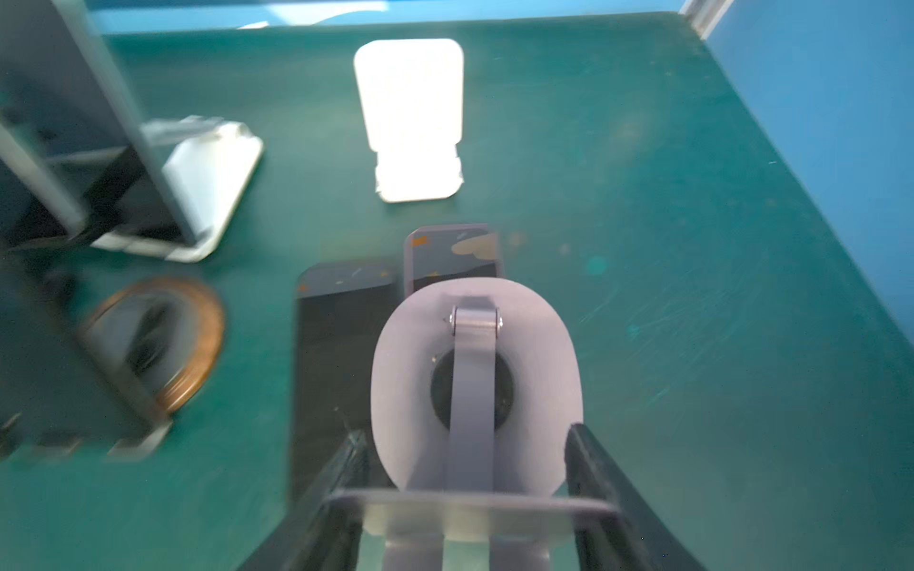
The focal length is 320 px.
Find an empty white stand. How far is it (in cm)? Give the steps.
Location: (411, 118)
Endpoints: (364, 122), (463, 119)
Span in the image = sqrt((463 - 364)^2 + (122 - 119)^2) = 99 px
Physical span: about 7.2 cm
Distance from the camera = focal length * physical span / span in the image = 320 * 7.2 / 99 = 23.3 cm
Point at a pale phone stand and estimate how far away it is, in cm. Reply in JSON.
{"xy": [475, 386], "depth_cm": 11.7}
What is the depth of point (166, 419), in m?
0.199
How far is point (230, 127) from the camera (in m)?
0.265
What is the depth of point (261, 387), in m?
0.217
